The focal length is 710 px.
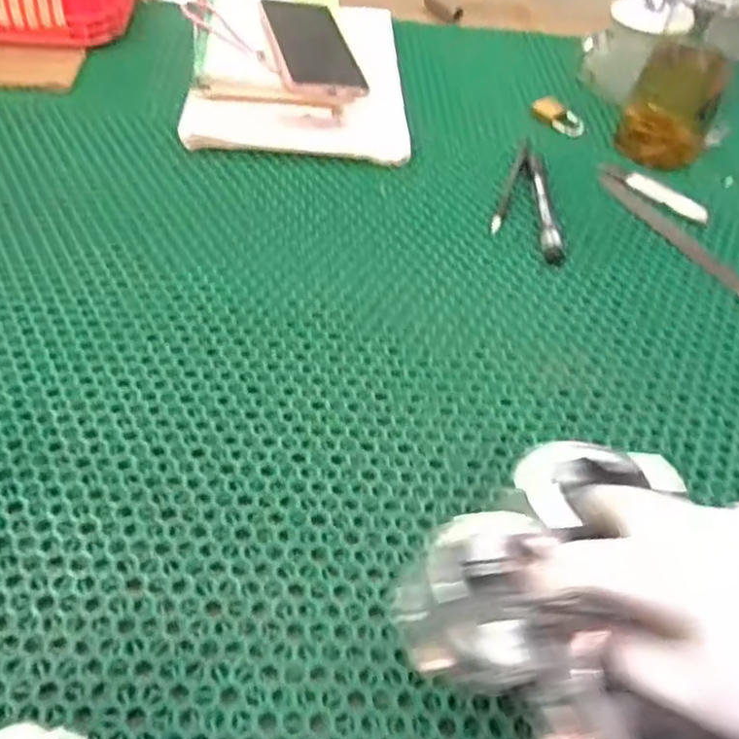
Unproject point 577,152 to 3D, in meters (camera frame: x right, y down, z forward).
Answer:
(0.197, -0.208, 0.691)

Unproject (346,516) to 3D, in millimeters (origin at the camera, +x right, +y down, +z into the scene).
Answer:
(-13, 83, 398)

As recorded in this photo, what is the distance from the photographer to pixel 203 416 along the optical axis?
0.431m

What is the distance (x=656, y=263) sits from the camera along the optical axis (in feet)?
1.963

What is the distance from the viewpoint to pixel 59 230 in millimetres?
529

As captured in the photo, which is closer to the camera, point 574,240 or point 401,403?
point 401,403

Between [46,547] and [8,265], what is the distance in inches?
9.41

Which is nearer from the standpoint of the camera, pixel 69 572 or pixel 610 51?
pixel 69 572

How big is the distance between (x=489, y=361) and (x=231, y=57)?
1.242 ft

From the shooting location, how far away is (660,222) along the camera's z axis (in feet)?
2.076

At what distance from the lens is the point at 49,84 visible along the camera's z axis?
26.06 inches

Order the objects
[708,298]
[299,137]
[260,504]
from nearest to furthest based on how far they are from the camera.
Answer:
[260,504] → [708,298] → [299,137]

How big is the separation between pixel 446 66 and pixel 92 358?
0.526 m

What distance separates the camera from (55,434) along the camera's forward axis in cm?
40.8

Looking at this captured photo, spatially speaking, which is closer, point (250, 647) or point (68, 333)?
point (250, 647)

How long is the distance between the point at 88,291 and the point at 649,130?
537mm

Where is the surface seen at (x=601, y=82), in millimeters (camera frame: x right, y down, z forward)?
(243, -303, 765)

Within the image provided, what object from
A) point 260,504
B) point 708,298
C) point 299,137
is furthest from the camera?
point 299,137

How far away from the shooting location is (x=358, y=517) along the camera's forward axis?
0.399 meters

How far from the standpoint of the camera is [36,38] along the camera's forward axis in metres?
0.689

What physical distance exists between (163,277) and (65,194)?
13.0cm

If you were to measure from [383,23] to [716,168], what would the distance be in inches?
14.88

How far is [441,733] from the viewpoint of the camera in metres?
0.330
